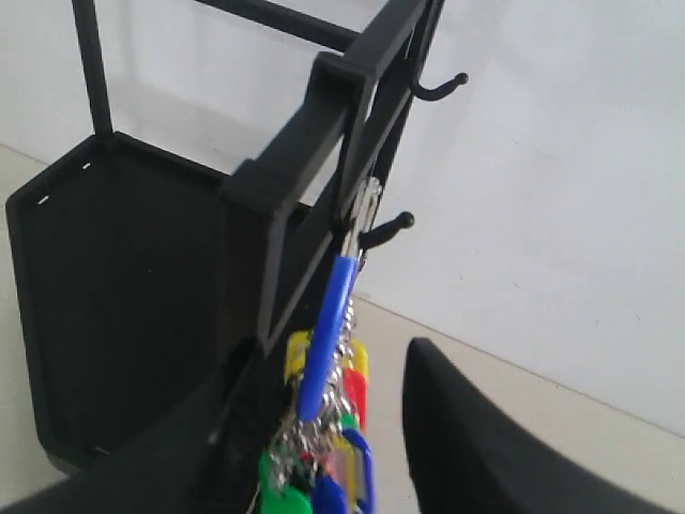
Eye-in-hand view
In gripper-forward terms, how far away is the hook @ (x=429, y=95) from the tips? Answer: 13.9 centimetres
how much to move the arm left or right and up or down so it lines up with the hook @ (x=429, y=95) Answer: right: 4.1 centimetres, up: 4.8 centimetres
